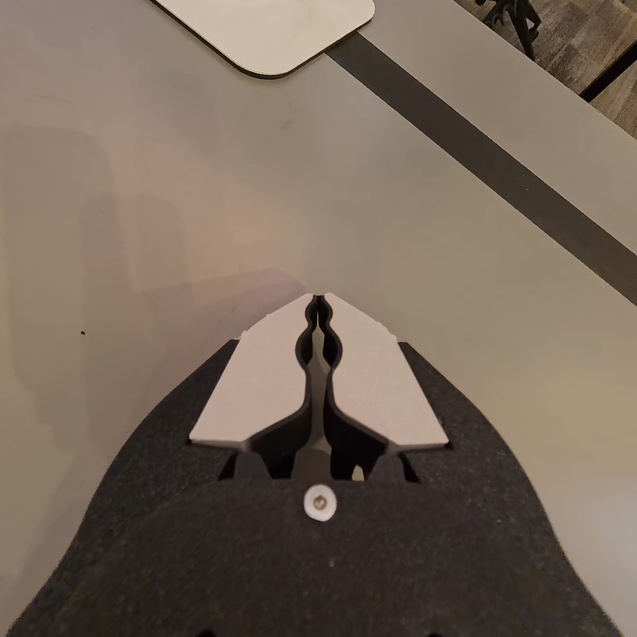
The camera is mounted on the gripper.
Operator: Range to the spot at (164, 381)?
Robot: Roughly 13.3 cm from the viewpoint.
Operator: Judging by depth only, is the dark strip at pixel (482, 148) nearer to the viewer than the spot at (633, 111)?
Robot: Yep
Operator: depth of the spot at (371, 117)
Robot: 21.1 cm or so.
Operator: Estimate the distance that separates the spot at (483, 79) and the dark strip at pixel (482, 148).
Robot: About 8.7 cm apart.
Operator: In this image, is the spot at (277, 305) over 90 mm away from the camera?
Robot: Yep
